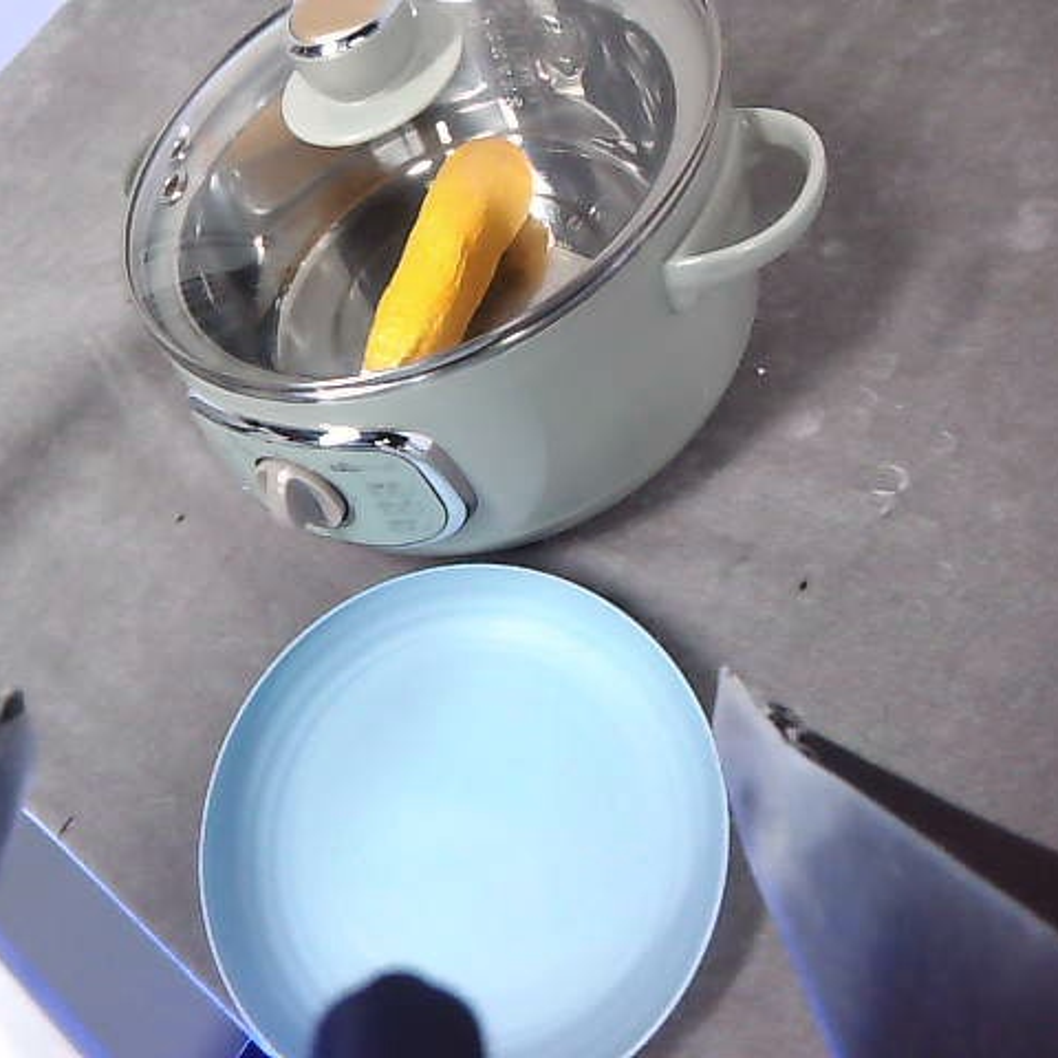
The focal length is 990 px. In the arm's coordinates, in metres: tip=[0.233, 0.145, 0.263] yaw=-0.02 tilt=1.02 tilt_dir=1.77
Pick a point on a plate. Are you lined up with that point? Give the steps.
Plate: at (466, 792)
Going straight down, the gripper lands at: (619, 1014)
Error right in the picture ≈ -0.050 m
Error up in the picture ≈ 0.080 m
Picture right, in the arm's axes = (cos(yaw), sin(yaw)) = (cos(-0.02), sin(-0.02)) = (1.000, -0.020)
Picture up, in the arm's axes = (-sin(yaw), cos(yaw)) = (0.020, 1.000)
Move = error right × picture right + error up × picture up = -0.050 × (1.000, -0.020) + 0.080 × (0.020, 1.000) = (-0.048, 0.081) m
Target = tip + move = (0.233, 0.145) + (-0.048, 0.081) = (0.185, 0.226) m
Length of the move = √((-0.048)² + 0.081²) = 0.094 m
Lined up (within 0.02 m)? 0.094 ≥ 0.02, so no
